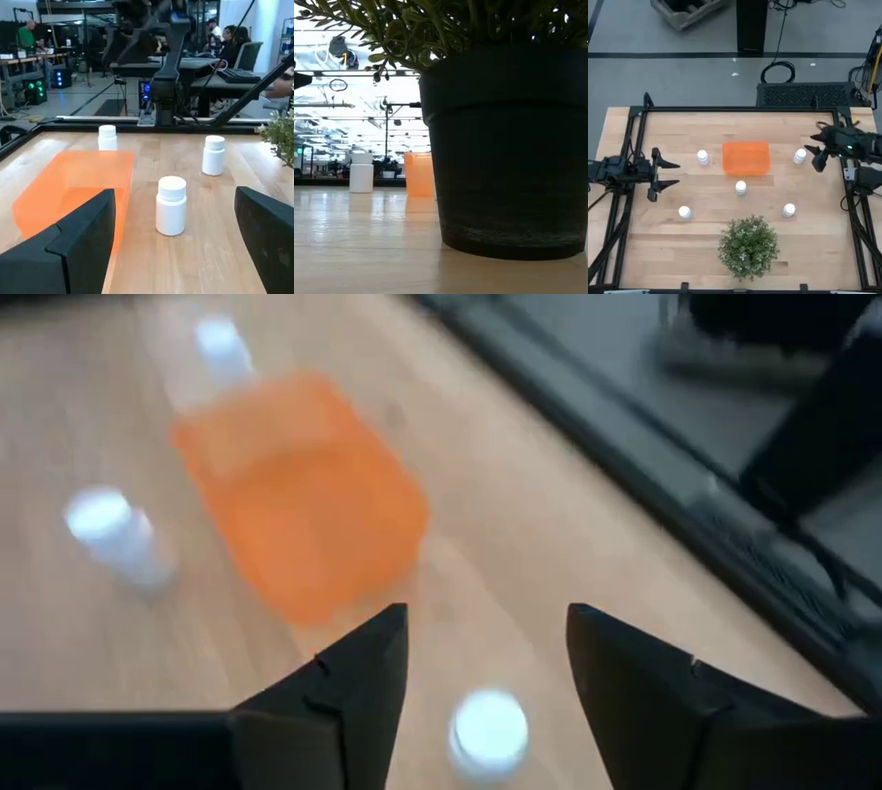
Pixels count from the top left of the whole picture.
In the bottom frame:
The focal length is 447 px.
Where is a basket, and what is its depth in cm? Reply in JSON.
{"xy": [302, 497], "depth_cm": 38.1}
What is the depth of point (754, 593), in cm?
34.3
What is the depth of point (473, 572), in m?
0.351
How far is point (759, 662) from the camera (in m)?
0.322
